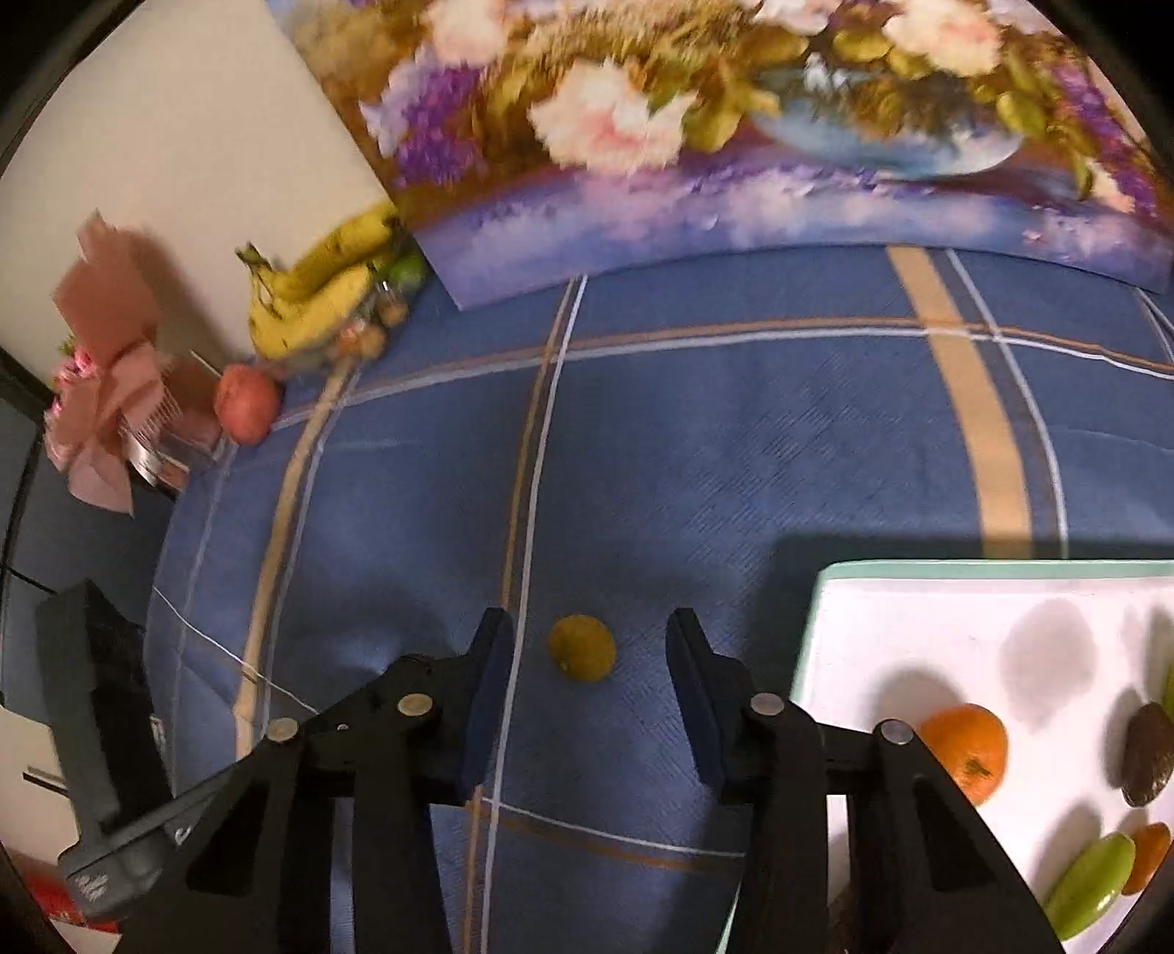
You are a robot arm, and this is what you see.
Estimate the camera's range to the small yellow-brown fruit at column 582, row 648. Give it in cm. 15.5 cm.
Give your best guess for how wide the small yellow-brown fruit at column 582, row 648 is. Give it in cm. 2.5 cm.
